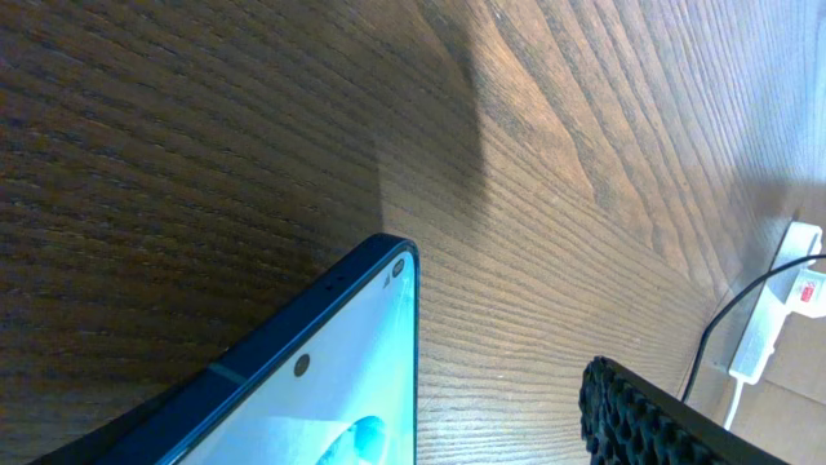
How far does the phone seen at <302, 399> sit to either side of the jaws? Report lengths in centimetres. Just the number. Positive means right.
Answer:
-1.7
